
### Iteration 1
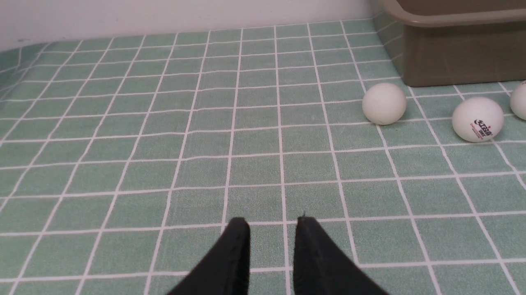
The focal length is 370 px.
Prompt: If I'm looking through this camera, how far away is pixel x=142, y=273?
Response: about 10.4 inches


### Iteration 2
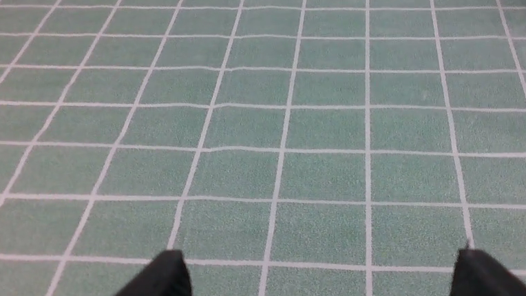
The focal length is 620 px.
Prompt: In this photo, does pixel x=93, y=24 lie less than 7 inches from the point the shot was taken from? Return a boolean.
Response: false

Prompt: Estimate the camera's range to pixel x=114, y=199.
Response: about 13.1 inches

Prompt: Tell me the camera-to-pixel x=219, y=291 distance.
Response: about 11.2 inches

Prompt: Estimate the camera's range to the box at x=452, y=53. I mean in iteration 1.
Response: about 14.4 inches

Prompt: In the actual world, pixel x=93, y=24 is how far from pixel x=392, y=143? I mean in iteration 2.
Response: about 9.8 inches

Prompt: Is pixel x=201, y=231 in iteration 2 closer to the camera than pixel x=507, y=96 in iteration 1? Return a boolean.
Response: true

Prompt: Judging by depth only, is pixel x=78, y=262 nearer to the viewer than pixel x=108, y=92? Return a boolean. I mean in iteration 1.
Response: true

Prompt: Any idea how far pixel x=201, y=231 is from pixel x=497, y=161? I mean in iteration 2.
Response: about 6.4 inches

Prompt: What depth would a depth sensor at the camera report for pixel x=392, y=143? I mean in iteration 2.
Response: about 13.7 inches

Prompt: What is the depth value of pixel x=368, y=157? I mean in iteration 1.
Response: about 13.2 inches

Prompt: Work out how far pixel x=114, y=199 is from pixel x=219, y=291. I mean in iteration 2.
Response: about 3.3 inches

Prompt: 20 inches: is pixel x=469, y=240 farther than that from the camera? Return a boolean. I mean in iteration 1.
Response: false

